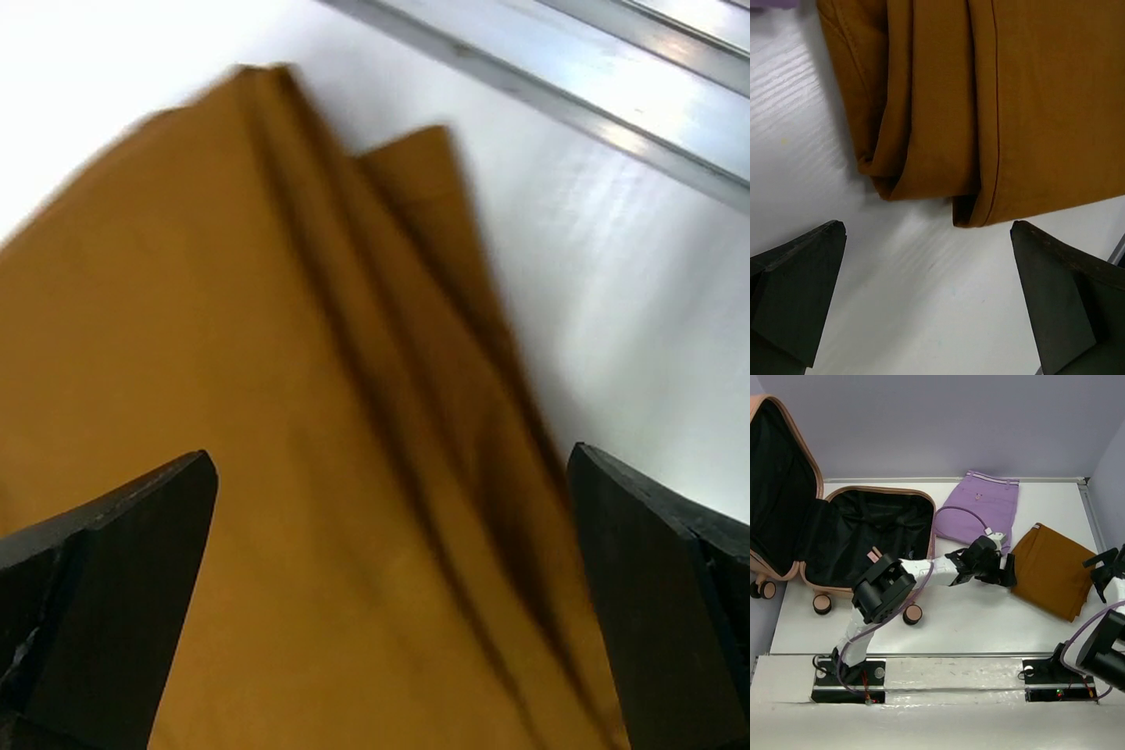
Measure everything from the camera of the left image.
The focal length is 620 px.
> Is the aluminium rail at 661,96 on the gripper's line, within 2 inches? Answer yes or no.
No
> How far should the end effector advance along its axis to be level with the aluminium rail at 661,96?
0.092 metres
